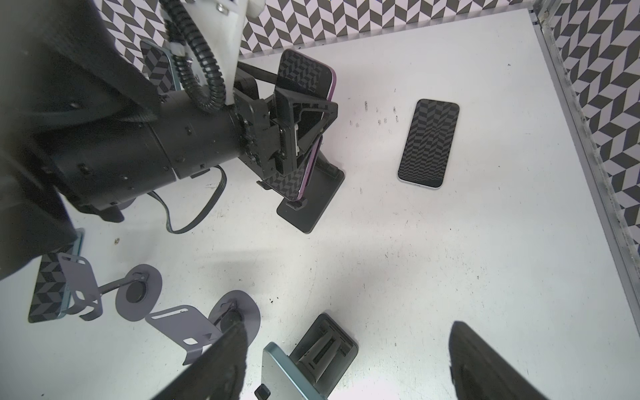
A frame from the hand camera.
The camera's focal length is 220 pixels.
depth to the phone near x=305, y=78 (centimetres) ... 23.0
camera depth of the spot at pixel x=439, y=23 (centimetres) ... 45.9
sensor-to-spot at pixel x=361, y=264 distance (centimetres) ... 33.8
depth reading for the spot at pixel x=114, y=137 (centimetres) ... 13.2
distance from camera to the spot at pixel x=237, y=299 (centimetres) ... 35.3
